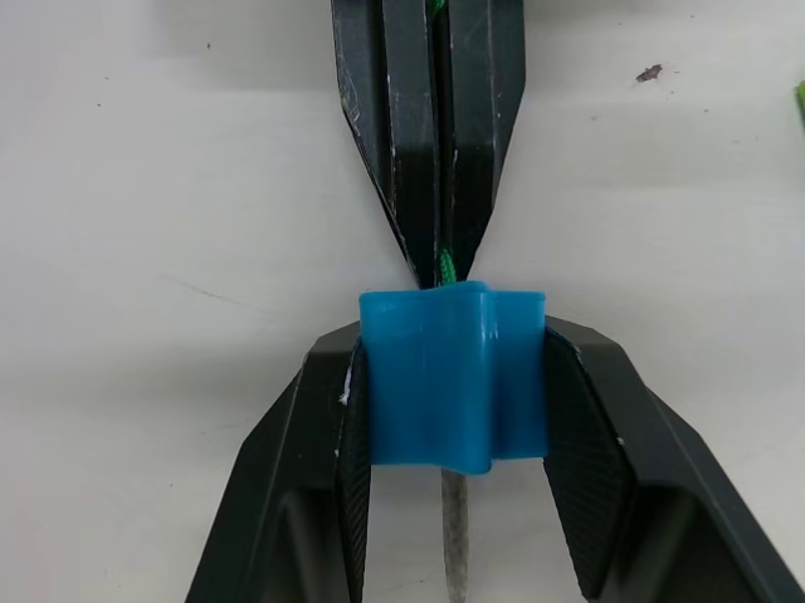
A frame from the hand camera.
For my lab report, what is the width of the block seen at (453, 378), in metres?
0.028
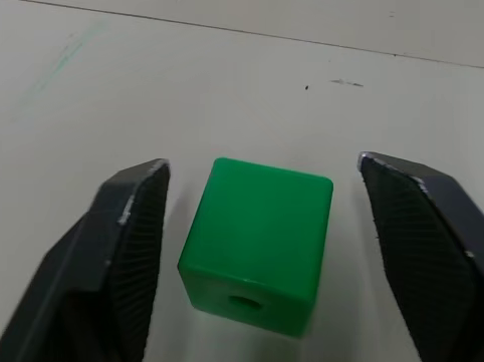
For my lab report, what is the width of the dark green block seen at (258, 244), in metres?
0.028
